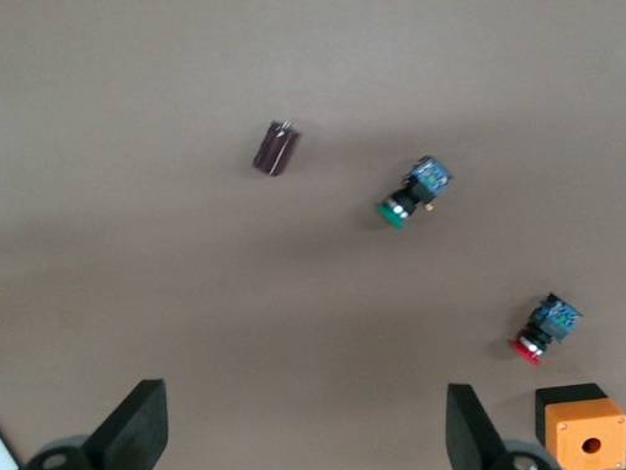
The range from the camera to the small dark block near (274,147) is 0.49 m.
The distance between the camera and the orange box near (584,437) comes out to 0.51 m.
Measured point to point, the surface at (503,154) and the red button near (544,331) are 0.20 m apart.
The picture puts the red button near (544,331) at a depth of 0.52 m.
The orange box near (584,437) lies at a distance from the green button near (413,191) of about 0.33 m.
Between the surface at (296,309) and the small dark block near (274,147), the distance is 0.19 m.
The distance between the lens and the green button near (413,191) is 0.49 m.
The camera depth at the surface at (284,132) is 0.48 m.
